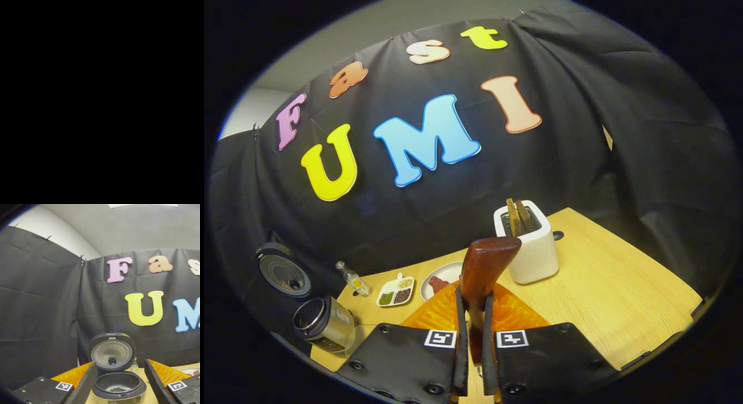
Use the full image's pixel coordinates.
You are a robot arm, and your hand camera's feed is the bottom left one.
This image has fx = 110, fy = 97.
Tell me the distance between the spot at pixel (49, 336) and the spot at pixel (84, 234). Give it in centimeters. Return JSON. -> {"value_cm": 282.1}
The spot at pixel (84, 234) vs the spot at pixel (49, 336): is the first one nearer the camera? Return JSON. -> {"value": false}
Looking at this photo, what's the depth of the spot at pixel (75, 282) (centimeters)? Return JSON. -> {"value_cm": 124.0}
